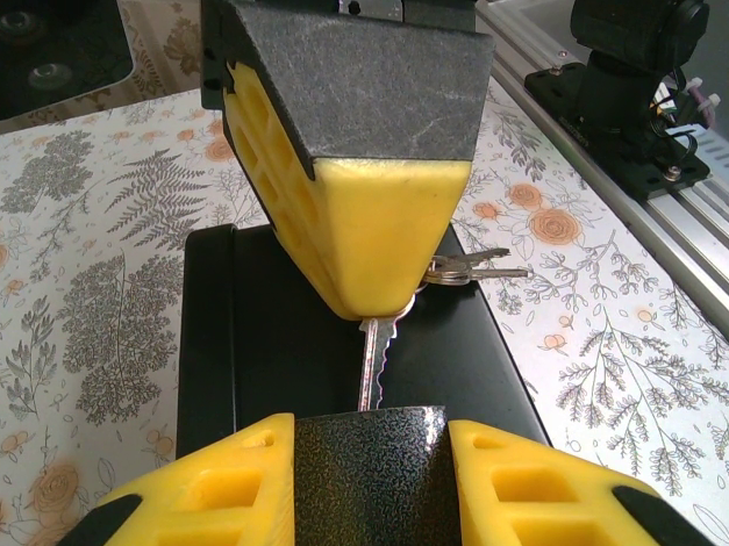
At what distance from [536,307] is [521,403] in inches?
9.01

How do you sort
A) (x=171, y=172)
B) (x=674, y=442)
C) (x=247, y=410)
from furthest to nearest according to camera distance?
(x=171, y=172) > (x=674, y=442) > (x=247, y=410)

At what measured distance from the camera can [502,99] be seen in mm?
479

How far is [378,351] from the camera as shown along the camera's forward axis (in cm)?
10.6

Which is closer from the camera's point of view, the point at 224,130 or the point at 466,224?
the point at 224,130

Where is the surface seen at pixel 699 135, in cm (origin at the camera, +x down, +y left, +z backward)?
(-12.8, -31.2, -41.5)

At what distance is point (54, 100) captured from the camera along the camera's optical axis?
11.9cm

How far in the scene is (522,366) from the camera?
0.296m

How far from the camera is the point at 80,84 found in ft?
0.390

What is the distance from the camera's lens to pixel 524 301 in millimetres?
326

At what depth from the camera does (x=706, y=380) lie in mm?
278

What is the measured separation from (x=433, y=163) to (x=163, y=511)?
7.6 cm

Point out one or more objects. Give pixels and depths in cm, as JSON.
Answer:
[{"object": "padlock", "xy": [366, 466], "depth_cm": 8.3}, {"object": "floral counter", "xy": [98, 228], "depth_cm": 41.6}, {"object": "black box", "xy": [261, 345], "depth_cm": 12.3}, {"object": "key", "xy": [370, 359], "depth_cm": 10.4}]

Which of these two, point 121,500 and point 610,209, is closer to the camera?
point 121,500

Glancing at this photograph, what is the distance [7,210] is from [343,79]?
1.631ft

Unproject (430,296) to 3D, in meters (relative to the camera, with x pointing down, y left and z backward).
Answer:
(0.007, -0.019, -0.129)

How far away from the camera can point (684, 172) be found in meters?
0.377
